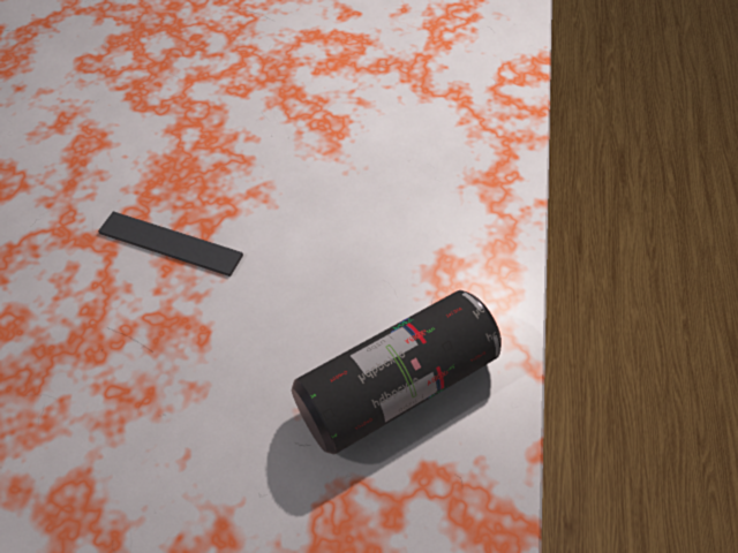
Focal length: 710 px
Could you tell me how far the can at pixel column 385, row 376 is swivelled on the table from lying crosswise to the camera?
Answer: roughly 32°
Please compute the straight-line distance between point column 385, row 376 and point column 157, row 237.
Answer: roughly 232 mm
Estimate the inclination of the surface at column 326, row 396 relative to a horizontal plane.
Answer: roughly 8°
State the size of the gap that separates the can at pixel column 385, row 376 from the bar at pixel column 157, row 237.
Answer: roughly 119 mm
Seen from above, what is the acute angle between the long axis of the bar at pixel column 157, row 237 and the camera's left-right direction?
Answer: roughly 21°
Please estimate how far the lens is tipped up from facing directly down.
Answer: roughly 34°
